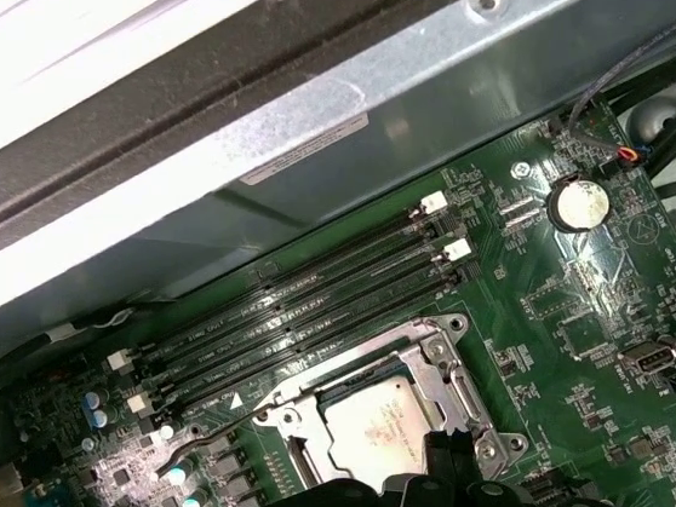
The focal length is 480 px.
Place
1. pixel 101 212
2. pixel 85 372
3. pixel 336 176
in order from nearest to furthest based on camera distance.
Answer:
1. pixel 101 212
2. pixel 336 176
3. pixel 85 372

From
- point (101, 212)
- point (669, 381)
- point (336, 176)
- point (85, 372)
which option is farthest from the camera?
point (85, 372)

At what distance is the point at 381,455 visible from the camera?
0.20 metres

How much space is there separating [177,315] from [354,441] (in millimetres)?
94

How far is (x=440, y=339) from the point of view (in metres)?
0.20

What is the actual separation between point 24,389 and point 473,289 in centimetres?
20.9

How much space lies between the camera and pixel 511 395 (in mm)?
196

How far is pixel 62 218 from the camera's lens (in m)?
0.06

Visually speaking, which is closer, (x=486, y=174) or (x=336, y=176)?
(x=336, y=176)

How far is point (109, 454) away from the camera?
215mm

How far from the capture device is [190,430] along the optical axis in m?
0.21

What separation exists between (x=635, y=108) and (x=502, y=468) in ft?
0.54

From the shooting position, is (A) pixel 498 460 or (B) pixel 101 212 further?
(A) pixel 498 460

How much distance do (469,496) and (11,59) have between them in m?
0.28

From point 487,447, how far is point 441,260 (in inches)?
3.04

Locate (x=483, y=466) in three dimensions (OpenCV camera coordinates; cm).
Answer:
(5.8, 8.5, 19.0)

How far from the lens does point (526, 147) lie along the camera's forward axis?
0.645 ft

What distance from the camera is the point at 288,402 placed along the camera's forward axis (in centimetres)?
20.2

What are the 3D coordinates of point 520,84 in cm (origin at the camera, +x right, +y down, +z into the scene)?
(5.1, -4.7, 13.4)

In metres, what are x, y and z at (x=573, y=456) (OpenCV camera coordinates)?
(0.096, 0.083, 0.194)

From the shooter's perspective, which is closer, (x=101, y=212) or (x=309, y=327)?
(x=101, y=212)

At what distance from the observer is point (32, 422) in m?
0.22

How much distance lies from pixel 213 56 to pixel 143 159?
0.02 m
